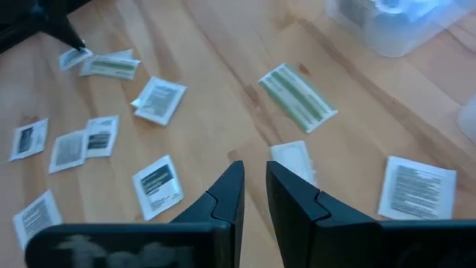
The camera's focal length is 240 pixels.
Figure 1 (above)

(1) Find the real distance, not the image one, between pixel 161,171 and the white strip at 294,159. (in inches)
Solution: It's about 6 inches.
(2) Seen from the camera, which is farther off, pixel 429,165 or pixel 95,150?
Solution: Farther: pixel 95,150
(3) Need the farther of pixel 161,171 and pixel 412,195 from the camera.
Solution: Pixel 161,171 is further away.
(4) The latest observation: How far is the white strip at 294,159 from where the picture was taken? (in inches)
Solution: 10 inches from the camera.
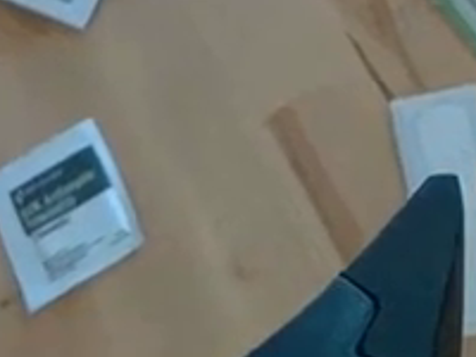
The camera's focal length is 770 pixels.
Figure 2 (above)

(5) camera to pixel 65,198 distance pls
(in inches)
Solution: Pixel 65,198 sits about 13 inches away.
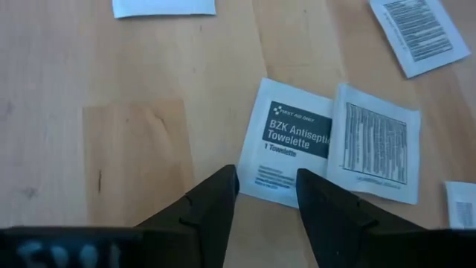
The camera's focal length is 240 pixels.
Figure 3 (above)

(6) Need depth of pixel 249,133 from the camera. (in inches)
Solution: Roughly 4 inches.
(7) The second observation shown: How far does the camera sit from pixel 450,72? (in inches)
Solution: Close to 11 inches.
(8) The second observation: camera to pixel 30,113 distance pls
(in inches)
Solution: I'd estimate 13 inches.
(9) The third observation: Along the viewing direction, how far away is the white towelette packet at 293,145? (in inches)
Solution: The depth is 5 inches.
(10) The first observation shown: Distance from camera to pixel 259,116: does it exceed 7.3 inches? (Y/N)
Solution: Y
